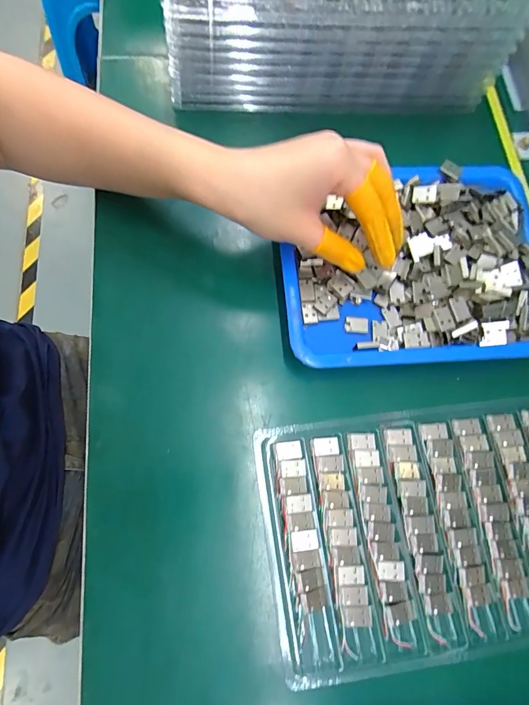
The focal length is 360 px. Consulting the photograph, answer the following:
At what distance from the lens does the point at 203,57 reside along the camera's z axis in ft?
1.098

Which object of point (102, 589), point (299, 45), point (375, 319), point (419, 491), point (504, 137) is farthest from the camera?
point (504, 137)

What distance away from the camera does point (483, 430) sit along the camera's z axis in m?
0.278

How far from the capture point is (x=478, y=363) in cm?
29.8

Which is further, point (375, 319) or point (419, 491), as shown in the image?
point (375, 319)

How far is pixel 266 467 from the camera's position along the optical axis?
0.254 metres

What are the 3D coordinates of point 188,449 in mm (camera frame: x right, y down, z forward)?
(-57, 73, 257)

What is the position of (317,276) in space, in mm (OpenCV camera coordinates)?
(42, -59, 304)

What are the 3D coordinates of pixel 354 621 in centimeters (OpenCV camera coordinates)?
(5.8, 17.7, 22.2)

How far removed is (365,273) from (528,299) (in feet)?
0.412

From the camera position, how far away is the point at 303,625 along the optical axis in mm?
221

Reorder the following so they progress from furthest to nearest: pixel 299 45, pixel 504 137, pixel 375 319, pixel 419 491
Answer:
pixel 504 137, pixel 299 45, pixel 375 319, pixel 419 491

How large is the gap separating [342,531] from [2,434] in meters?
0.304

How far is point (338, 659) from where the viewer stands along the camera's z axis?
0.698 ft

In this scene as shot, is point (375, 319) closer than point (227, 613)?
No

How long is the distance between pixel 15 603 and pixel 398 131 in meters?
0.608

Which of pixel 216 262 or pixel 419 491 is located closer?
pixel 419 491

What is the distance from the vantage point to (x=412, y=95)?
37.7 centimetres

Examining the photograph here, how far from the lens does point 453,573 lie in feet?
0.786

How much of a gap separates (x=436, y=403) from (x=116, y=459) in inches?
9.72

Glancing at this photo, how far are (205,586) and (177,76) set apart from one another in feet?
1.382

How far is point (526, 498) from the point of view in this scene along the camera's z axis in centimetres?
26.3

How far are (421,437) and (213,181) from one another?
9.11 inches
